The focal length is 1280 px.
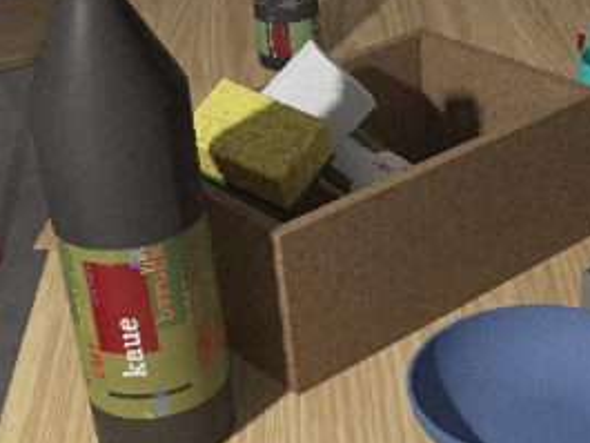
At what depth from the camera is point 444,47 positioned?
104.5cm

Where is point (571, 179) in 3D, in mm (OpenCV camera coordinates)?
(206, -32, 944)

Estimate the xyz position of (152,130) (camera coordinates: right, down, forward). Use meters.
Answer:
(-0.075, -0.048, 0.688)

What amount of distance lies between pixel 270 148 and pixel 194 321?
16.3 centimetres

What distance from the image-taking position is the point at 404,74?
1067 millimetres

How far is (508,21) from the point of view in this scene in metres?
1.41

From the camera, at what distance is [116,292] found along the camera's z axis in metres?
0.73

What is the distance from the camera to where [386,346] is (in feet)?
2.88

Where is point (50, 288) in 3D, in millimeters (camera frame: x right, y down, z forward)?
(-185, 51, 991)

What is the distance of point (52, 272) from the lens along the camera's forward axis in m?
1.01

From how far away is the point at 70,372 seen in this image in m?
0.89

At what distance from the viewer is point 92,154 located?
0.69m

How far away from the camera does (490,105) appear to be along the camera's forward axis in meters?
1.02
